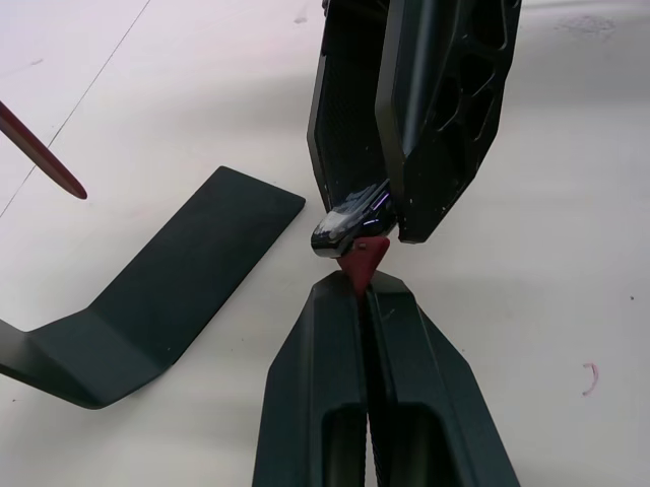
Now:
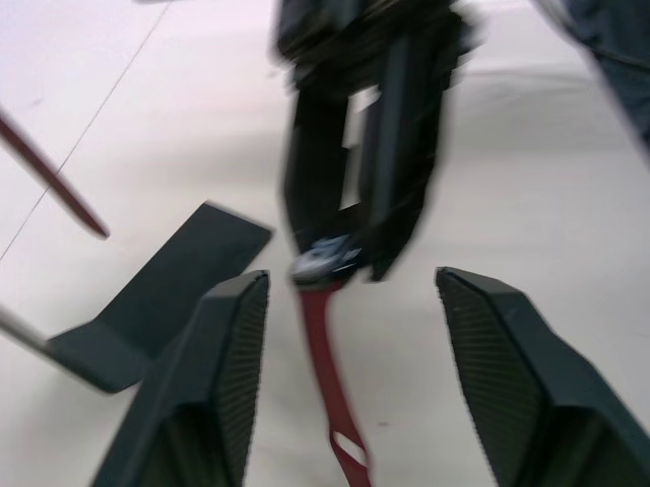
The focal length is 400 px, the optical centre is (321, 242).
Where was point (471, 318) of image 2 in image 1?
on the gripper
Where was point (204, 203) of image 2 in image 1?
[222, 165]
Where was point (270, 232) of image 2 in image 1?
[304, 200]
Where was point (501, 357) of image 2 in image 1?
on the gripper
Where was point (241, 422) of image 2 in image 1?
on the gripper
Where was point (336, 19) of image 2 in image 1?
out of view
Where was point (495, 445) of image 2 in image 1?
on the gripper
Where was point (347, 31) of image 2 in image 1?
out of view
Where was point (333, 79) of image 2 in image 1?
out of view
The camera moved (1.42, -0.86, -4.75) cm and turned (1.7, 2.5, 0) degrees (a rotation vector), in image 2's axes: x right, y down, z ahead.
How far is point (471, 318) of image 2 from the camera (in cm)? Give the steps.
Same point in image 1: it moves with the camera, so can't triangulate
Estimated depth ≈ 8.1 cm
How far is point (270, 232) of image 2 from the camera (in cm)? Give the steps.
Same point in image 1: (304, 200)
Lens distortion: small
Corrected for the turn = (304, 200) rotated by (-1.7, -2.5, 0) degrees = (287, 212)
Parallax in y = 212 - 232 = -20 px
Pixels from centre = 212 - 242 = -30 px
Depth = (focal length * move down - pixels from centre * move ahead) / parallax = (400 * (-0.86) - (-30) * (-4.75)) / (-20) = (-344 - 142.5) / (-20) = -486.5 / (-20) = 24.3 cm
